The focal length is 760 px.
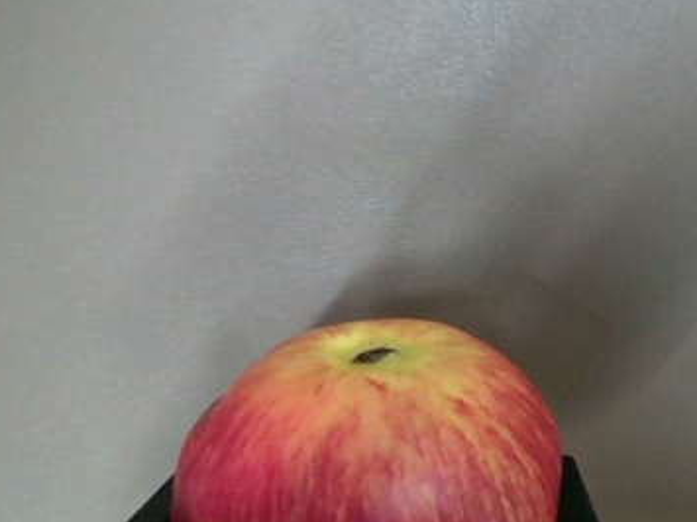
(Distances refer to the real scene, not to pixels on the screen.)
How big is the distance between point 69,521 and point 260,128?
118 millimetres

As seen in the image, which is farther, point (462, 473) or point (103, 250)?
point (103, 250)

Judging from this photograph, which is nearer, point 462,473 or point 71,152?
point 462,473

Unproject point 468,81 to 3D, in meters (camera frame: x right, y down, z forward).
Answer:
(0.029, -0.043, 0.179)

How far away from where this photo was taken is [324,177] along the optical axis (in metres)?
0.189

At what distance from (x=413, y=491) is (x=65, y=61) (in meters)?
0.139

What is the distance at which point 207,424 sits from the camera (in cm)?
13.5

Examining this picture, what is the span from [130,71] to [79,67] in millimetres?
13

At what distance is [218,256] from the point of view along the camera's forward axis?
0.196 metres

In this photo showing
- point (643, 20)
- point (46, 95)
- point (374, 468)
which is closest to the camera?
point (374, 468)

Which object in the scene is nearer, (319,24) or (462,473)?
(462,473)

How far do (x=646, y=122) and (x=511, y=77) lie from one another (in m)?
0.034

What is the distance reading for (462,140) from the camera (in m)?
0.182

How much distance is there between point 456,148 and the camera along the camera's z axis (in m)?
0.183

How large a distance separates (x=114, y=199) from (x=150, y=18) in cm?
4.6

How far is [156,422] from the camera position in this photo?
20.8 centimetres

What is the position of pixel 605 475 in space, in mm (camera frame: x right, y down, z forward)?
(66, 55, 193)

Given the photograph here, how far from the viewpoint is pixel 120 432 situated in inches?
8.24

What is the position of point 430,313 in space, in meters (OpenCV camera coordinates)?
(0.021, 0.013, 0.192)

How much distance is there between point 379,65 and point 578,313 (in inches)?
3.08

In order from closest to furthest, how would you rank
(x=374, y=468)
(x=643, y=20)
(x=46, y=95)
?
(x=374, y=468) < (x=643, y=20) < (x=46, y=95)

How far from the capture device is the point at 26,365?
0.210 m

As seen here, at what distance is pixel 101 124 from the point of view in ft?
0.637
